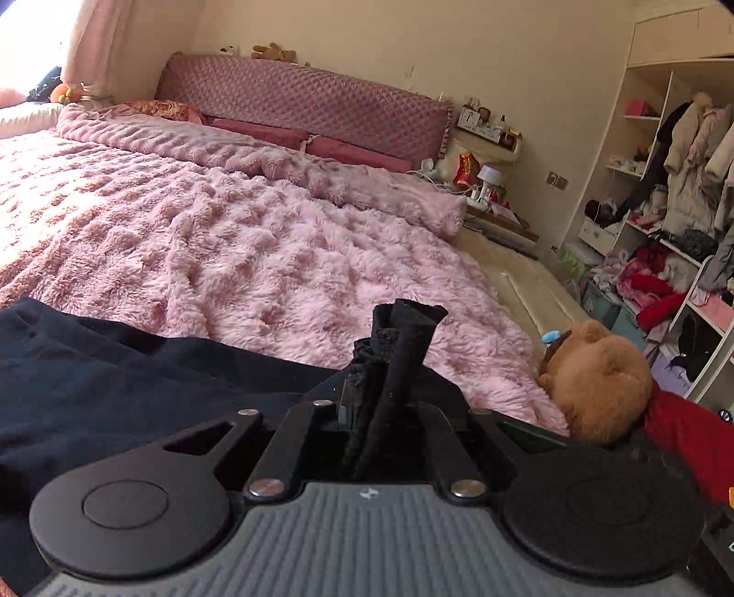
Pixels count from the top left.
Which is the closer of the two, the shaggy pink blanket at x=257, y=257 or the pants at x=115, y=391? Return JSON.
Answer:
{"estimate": "pants"}
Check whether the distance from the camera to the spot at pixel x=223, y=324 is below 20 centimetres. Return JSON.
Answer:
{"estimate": false}
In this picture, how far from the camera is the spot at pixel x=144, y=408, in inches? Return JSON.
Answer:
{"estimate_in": 7.4}
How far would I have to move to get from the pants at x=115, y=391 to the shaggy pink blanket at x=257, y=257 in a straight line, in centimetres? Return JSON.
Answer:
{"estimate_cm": 27.9}
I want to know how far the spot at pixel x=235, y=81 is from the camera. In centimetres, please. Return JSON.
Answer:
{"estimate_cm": 177.8}
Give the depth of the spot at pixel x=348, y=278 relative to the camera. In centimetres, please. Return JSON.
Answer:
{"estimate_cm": 45.0}
